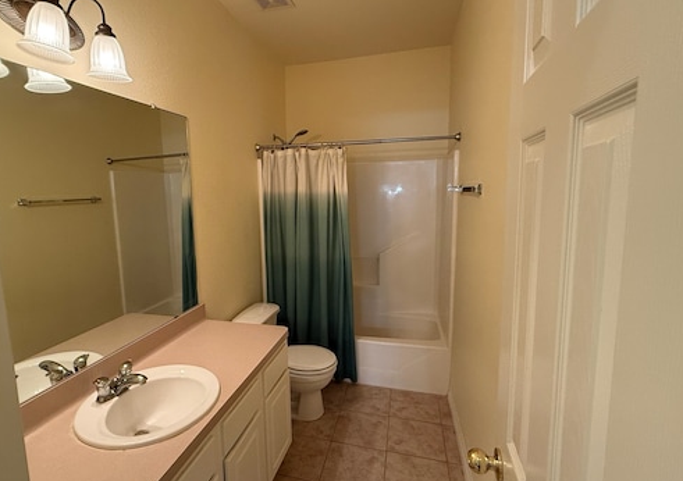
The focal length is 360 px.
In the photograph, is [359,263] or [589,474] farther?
[359,263]

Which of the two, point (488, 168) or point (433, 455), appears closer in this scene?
point (488, 168)

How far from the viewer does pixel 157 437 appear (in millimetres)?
941

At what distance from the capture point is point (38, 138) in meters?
1.07

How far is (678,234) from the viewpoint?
0.93 ft

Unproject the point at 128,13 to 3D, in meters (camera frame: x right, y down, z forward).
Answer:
(-0.87, -0.92, 1.43)

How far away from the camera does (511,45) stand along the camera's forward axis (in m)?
1.24

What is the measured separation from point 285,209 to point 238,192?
16.7 inches

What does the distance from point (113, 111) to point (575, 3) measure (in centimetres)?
147

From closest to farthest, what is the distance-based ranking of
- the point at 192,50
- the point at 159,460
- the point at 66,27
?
the point at 159,460 → the point at 66,27 → the point at 192,50

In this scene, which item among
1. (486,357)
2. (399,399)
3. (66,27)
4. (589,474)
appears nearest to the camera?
(589,474)

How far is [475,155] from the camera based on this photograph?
1920 mm

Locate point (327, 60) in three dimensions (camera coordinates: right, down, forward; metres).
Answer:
(-0.14, -1.50, 3.13)

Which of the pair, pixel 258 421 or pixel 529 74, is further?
pixel 258 421

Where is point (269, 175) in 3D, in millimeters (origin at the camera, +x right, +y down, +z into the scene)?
(-548, -473, 2667)

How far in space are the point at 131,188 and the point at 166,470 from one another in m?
1.12

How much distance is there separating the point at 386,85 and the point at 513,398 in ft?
9.27

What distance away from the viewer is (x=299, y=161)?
265 centimetres

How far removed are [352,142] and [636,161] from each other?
2.33 metres

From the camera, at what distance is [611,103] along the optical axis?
0.41 metres

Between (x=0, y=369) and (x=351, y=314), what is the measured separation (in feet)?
8.04

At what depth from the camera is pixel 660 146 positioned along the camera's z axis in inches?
12.2

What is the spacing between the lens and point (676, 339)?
0.92 feet
